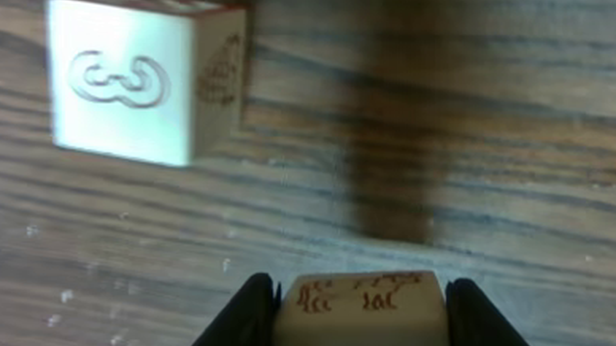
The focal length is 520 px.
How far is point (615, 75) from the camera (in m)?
0.120
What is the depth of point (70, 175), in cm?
14.3
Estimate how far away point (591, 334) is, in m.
0.138
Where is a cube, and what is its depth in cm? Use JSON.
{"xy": [145, 48], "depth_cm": 9.9}
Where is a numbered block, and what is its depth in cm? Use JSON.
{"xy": [359, 326], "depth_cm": 7.9}
